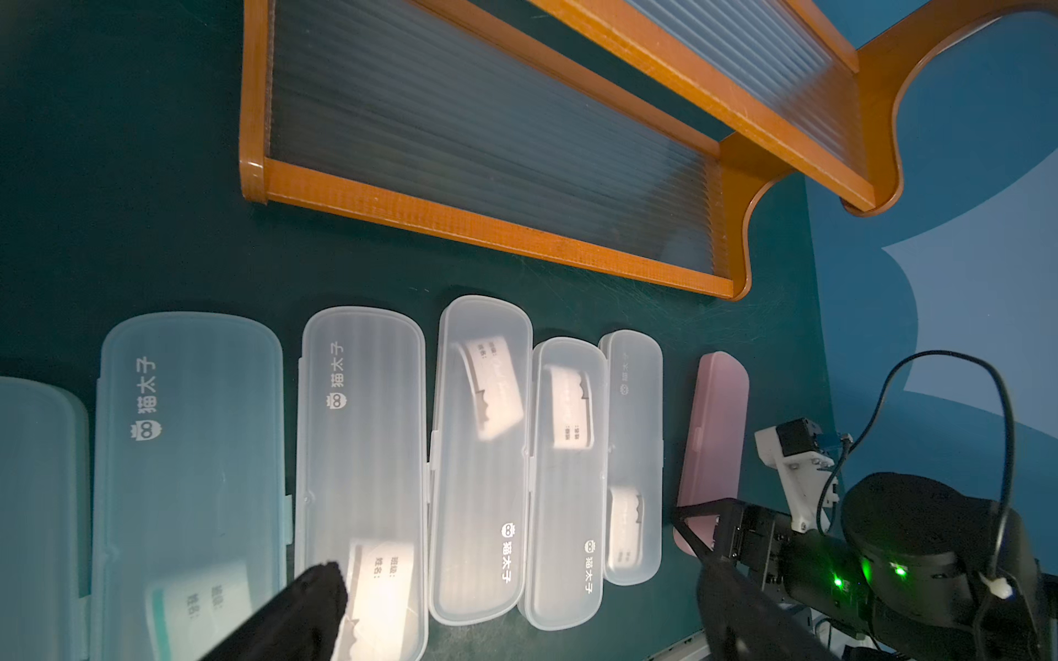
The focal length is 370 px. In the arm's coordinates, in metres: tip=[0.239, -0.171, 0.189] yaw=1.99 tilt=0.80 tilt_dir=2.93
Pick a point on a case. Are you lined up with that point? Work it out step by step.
Case: pixel (361, 393)
Going straight down, the gripper lands at: (390, 471)
Error right in the image ~ -0.019 m
Error up in the image ~ 0.046 m
Image right, in the arm's axes = (cos(yaw), sin(yaw)) = (cos(1.99), sin(1.99)) = (-0.407, 0.913)
Image up, in the arm's axes = (-sin(yaw), cos(yaw)) = (-0.913, -0.407)
Move = error right * image right + error up * image up = -0.019 * (-0.407, 0.913) + 0.046 * (-0.913, -0.407) = (-0.034, -0.036) m
Target = tip + move = (0.239, -0.171) + (-0.034, -0.036) = (0.205, -0.207) m
Distance to move = sqrt((-0.034)**2 + (-0.036)**2) = 0.050 m
Lined up (within 0.02 m)? 0.050 >= 0.02, so no
